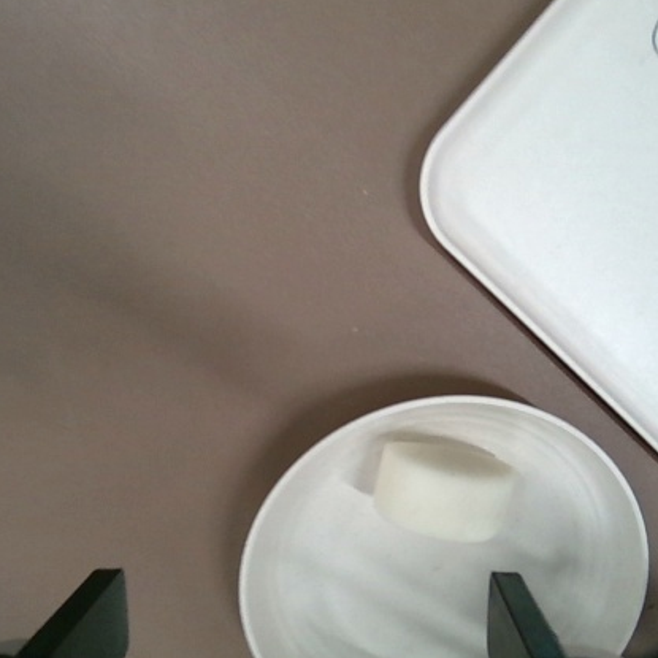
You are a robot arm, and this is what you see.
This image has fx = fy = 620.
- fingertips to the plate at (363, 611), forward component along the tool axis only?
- 5.9 inches.
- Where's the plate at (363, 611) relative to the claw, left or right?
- Right.
